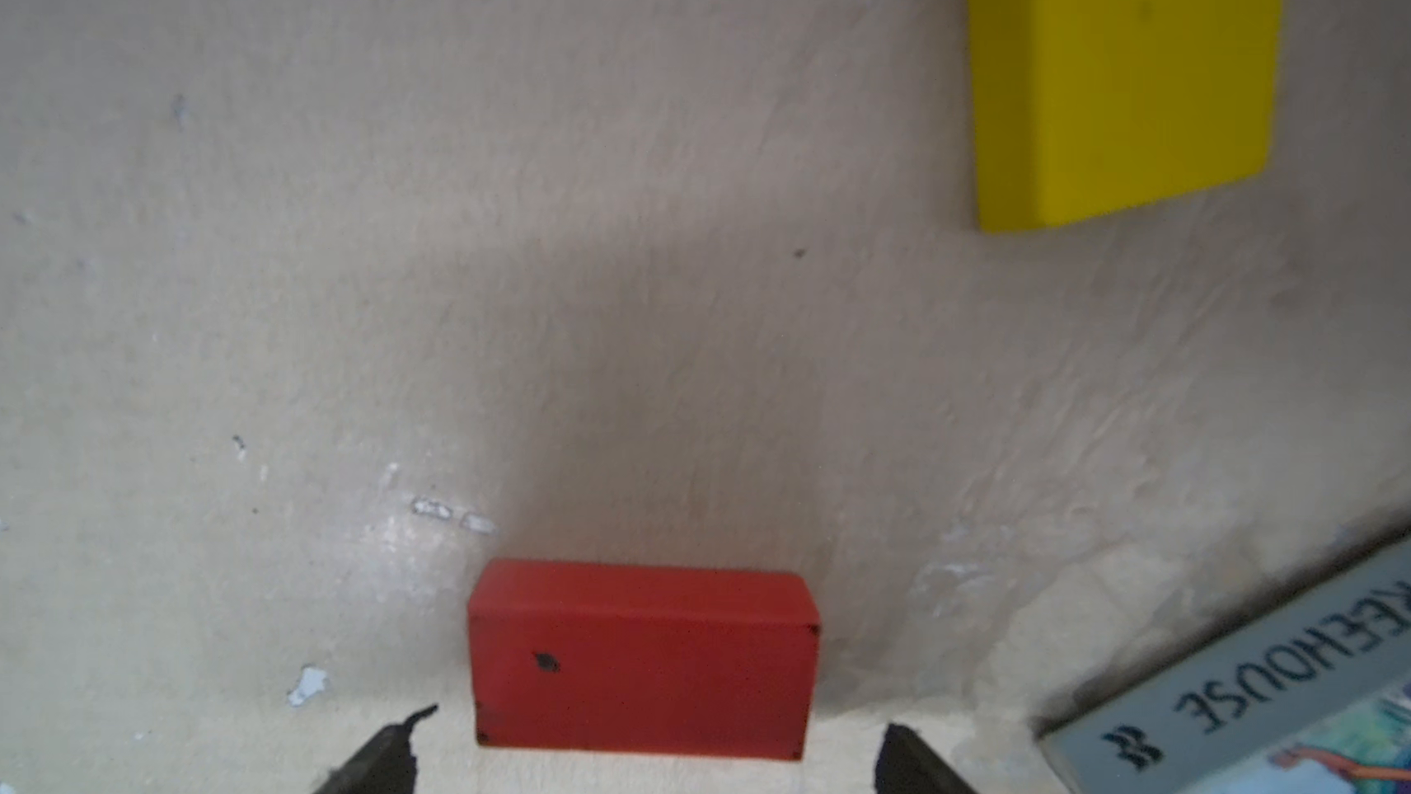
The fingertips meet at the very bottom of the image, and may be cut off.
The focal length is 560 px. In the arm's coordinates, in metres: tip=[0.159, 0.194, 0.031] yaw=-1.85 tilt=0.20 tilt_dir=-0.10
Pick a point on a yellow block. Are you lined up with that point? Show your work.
Yellow block: pixel (1119, 55)
Going straight down, the gripper lands at: (642, 738)
Gap right in the image ≈ 0.060 m
Gap up in the image ≈ 0.099 m
Image right, in the arm's axes = (cos(yaw), sin(yaw)) = (cos(-1.85), sin(-1.85)) = (-0.276, -0.961)
Image up, in the arm's axes = (-sin(yaw), cos(yaw)) = (0.961, -0.276)
Move = gap right * image right + gap up * image up = 0.060 * (-0.276, -0.961) + 0.099 * (0.961, -0.276) = (0.079, -0.085) m
Target = tip + move = (0.159, 0.194) + (0.079, -0.085) = (0.238, 0.109) m
Distance to move = sqrt(0.079^2 + (-0.085)^2) = 0.116 m
Lined up (within 0.02 m)? 0.116 >= 0.02, so no
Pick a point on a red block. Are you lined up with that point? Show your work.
Red block: pixel (614, 656)
Going straight down, the gripper lands at: (642, 738)
Gap right in the image ≈ -0.004 m
Gap up in the image ≈ 0.015 m
Image right, in the arm's axes = (cos(yaw), sin(yaw)) = (cos(-1.85), sin(-1.85)) = (-0.276, -0.961)
Image up, in the arm's axes = (-sin(yaw), cos(yaw)) = (0.961, -0.276)
Move = gap right * image right + gap up * image up = -0.004 * (-0.276, -0.961) + 0.015 * (0.961, -0.276) = (0.016, 0.000) m
Target = tip + move = (0.159, 0.194) + (0.016, 0.000) = (0.175, 0.194) m
Distance to move = sqrt(0.016^2 + 0.000^2) = 0.016 m
Lined up (within 0.02 m)? 0.016 < 0.02, so yes
